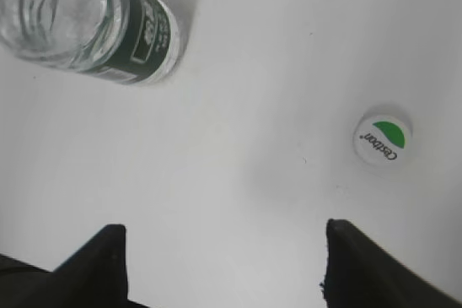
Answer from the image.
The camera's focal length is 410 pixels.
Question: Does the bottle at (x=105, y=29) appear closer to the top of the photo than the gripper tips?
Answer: Yes.

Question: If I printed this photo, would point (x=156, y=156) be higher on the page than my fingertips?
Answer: Yes.

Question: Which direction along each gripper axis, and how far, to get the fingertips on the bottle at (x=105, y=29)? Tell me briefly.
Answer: Should be 2.0 in to the left, 2.1 in up and 3.8 in forward.

